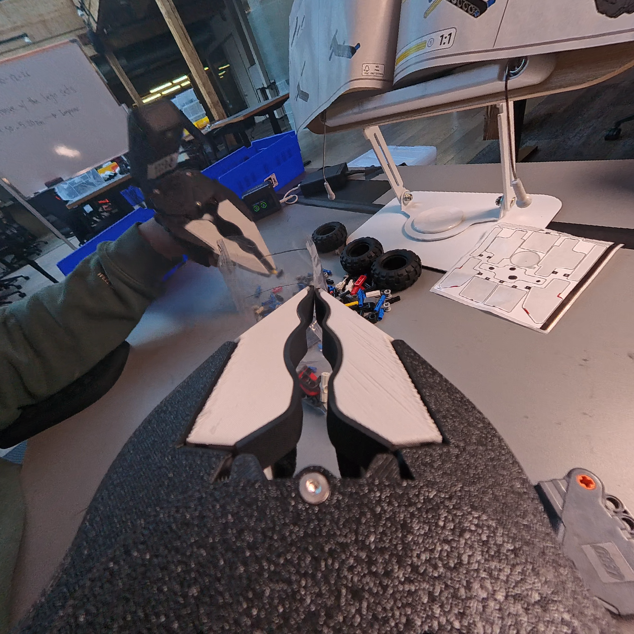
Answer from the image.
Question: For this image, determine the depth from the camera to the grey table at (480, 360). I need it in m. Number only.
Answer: 0.214

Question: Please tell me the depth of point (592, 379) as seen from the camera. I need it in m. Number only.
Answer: 0.180

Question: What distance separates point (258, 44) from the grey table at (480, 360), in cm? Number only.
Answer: 673.8

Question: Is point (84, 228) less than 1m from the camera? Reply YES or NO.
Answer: NO

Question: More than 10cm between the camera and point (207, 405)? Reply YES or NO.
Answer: NO

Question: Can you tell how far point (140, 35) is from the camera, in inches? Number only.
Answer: 191.0

